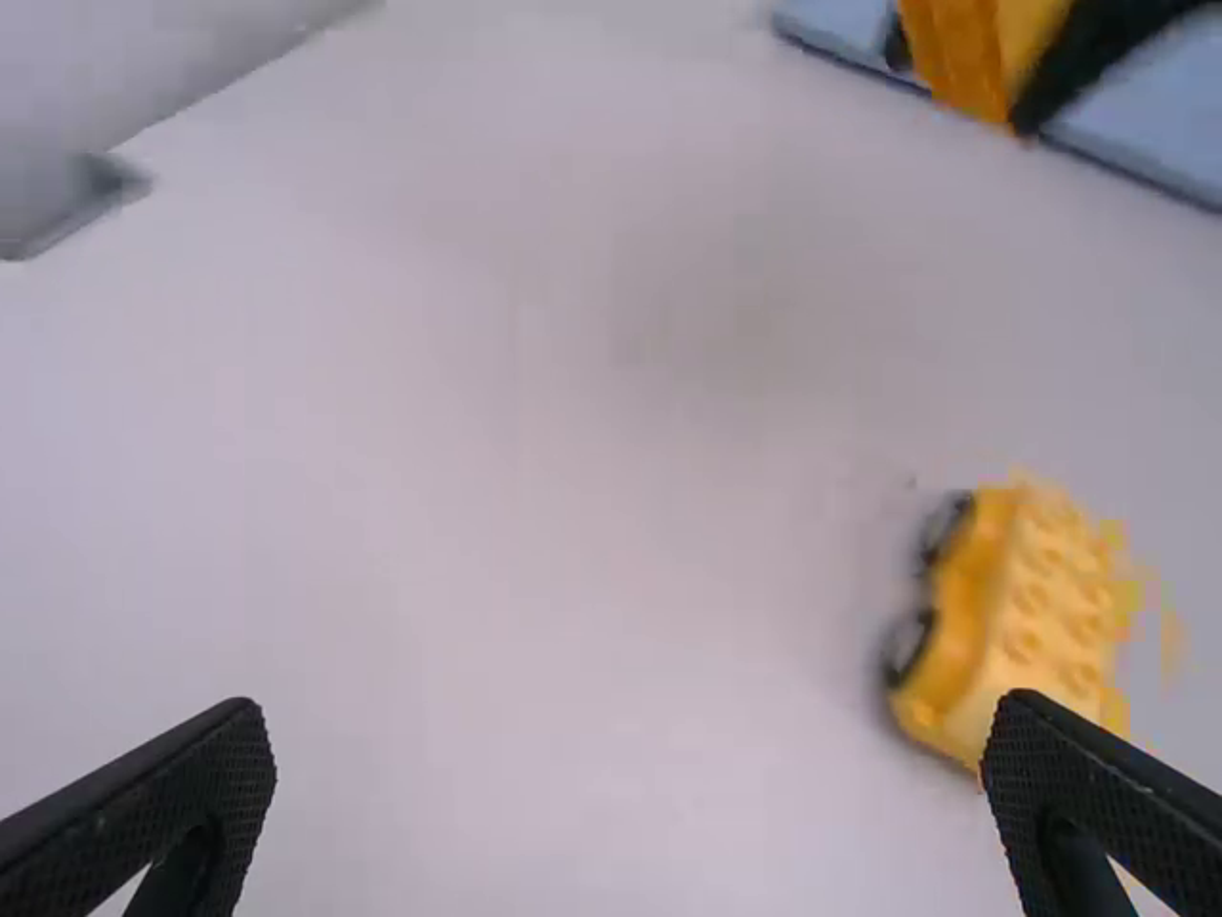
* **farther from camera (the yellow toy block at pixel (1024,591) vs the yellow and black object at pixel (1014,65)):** The yellow toy block.
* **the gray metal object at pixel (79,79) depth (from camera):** 0.311 meters.
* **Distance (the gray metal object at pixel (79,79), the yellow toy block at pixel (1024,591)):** 0.408 meters.
